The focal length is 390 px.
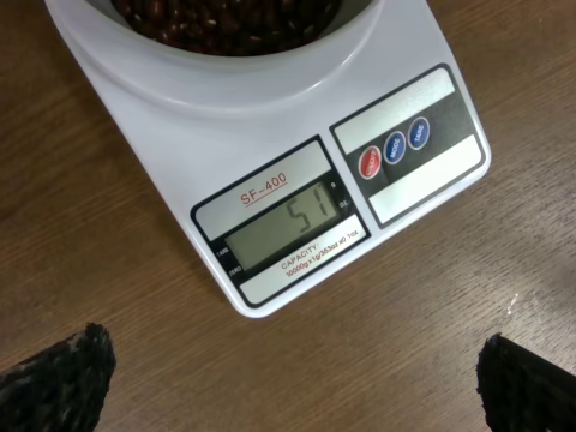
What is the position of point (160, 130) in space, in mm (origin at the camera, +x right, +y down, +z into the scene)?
(-54, -36, 166)

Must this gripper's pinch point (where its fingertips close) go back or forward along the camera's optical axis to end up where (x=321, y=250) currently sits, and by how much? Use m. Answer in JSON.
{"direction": "forward", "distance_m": 0.089}

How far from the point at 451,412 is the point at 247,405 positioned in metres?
0.115

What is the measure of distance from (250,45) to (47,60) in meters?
0.093

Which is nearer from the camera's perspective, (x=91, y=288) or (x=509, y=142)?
(x=91, y=288)

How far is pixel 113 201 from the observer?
0.187m

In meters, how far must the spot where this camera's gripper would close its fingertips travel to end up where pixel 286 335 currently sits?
0.108

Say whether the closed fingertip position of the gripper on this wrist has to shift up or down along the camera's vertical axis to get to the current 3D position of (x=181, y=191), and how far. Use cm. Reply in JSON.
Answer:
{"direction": "up", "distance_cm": 4.5}

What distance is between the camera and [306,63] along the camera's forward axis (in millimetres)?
164

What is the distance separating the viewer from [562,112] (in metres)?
0.220

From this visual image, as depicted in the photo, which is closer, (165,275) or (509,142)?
(165,275)

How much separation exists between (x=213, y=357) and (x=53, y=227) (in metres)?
0.097

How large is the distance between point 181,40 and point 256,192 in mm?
80

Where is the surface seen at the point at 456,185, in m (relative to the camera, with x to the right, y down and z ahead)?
(0.086, -0.016, 0.195)

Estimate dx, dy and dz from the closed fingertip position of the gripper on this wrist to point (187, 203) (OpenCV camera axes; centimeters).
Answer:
(-4.6, -3.9, 7.6)

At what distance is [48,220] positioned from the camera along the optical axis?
0.183 m

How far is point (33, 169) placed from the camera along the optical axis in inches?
7.16

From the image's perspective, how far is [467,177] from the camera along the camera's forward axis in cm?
19.5

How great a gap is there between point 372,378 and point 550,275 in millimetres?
122

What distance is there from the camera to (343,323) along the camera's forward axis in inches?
8.03

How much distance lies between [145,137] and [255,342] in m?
0.111

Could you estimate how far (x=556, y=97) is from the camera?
0.718 feet

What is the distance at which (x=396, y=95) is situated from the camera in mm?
182

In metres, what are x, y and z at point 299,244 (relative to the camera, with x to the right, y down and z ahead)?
(0.005, 0.013, 0.182)
